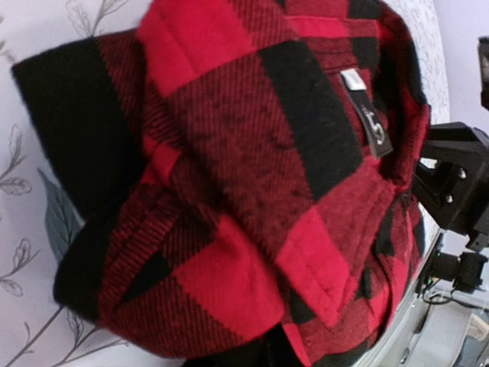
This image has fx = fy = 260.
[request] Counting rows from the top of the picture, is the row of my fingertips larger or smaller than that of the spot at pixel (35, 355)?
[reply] smaller
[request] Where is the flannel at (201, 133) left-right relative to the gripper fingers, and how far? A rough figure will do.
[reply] left: 1 centimetre
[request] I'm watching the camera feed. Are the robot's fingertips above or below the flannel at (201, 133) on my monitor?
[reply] below
